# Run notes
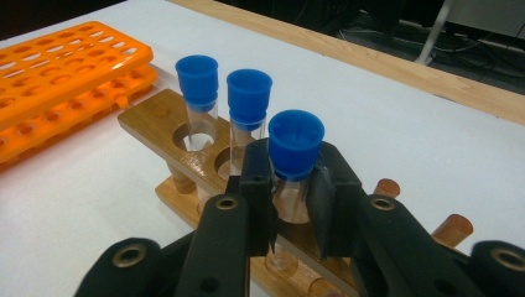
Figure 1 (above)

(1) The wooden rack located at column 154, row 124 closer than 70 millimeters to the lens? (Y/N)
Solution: N.
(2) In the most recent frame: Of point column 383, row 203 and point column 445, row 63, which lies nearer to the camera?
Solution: Point column 383, row 203.
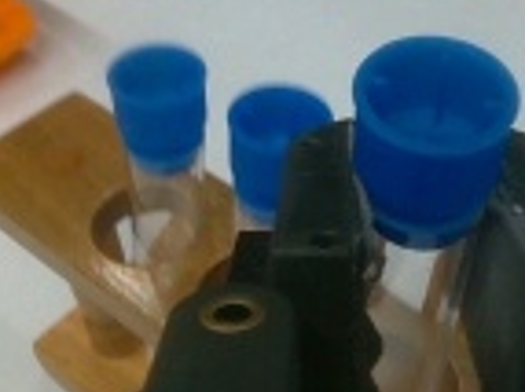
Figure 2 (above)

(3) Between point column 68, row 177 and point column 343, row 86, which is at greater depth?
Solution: Point column 343, row 86.
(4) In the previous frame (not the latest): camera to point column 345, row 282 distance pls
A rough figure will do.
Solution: 72 millimeters.
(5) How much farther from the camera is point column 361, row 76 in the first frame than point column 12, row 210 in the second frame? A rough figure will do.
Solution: 153 millimeters.
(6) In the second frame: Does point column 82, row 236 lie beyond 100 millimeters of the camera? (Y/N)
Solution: Y.
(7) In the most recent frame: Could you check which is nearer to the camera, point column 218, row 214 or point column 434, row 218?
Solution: Point column 434, row 218.
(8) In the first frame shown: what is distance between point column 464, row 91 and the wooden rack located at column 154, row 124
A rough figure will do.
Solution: 370 millimeters.
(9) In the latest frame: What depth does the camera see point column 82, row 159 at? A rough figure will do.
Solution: 177 millimeters.
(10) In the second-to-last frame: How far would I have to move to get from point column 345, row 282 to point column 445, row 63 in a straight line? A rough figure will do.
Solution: 1859 millimeters.
